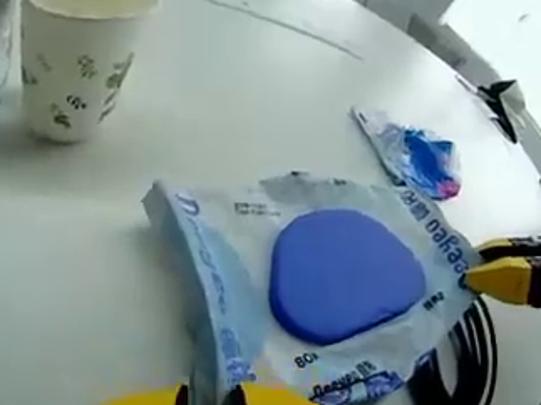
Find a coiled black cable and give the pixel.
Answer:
(456, 374)

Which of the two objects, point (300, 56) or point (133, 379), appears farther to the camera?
point (300, 56)

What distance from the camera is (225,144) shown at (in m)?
0.227

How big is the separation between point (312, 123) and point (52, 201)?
0.225 meters

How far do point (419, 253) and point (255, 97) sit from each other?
175 mm

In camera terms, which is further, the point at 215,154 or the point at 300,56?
the point at 300,56

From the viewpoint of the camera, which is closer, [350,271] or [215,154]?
[350,271]

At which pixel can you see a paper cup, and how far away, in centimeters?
[77,46], 11.4 centimeters

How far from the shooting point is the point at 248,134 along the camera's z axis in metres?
0.247

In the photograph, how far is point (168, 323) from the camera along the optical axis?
139 mm

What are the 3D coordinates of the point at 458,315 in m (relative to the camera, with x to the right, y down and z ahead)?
(0.123, 0.068, 0.196)

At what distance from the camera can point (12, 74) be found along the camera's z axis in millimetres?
173

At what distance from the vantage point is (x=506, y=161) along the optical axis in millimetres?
847

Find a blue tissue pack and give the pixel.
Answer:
(409,153)

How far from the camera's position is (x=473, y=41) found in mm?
2280

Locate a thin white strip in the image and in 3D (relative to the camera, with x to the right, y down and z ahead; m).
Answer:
[278,15], at (0.022, -0.280, 0.479)

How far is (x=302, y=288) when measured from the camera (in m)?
0.167

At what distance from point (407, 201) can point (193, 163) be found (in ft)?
0.527

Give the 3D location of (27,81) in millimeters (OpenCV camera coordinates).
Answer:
(-109, -60, 129)

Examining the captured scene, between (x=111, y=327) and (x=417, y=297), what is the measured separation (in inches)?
6.74

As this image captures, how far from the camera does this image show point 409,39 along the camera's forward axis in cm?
117.2
